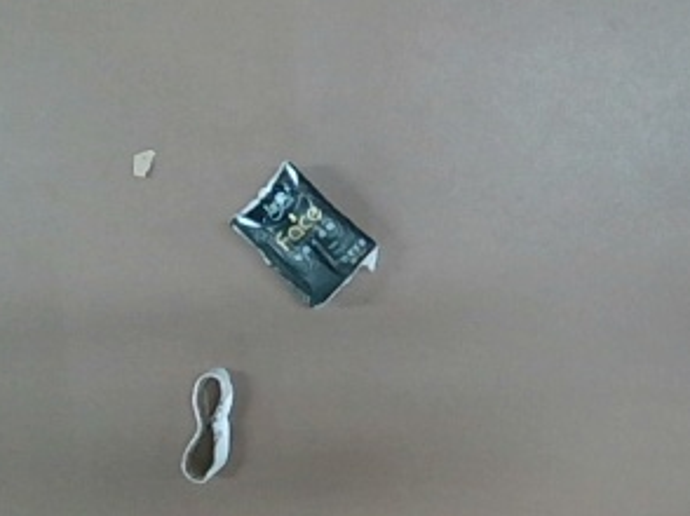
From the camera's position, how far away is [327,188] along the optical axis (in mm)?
574

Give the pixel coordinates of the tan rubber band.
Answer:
(207,425)

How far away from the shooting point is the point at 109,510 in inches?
24.12

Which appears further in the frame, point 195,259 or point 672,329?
point 195,259

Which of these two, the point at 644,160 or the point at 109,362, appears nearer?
the point at 644,160

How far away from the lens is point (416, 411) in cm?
57.7

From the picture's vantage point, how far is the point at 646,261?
54.7 centimetres

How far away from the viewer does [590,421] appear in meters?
0.560

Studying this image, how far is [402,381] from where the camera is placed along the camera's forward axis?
57.7 centimetres

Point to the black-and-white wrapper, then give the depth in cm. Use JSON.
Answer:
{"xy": [301, 231], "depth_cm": 55.7}

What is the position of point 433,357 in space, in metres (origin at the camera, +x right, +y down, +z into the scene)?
(0.056, 0.064, 0.573)

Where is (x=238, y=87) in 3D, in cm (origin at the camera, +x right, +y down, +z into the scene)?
(-6.2, -10.1, 57.7)

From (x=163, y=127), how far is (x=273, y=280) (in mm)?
113

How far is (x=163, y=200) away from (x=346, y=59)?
5.60 inches

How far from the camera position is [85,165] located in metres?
0.595

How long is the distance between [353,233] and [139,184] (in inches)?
5.46

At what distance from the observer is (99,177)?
0.595 m

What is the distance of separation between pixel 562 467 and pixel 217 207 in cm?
27.3
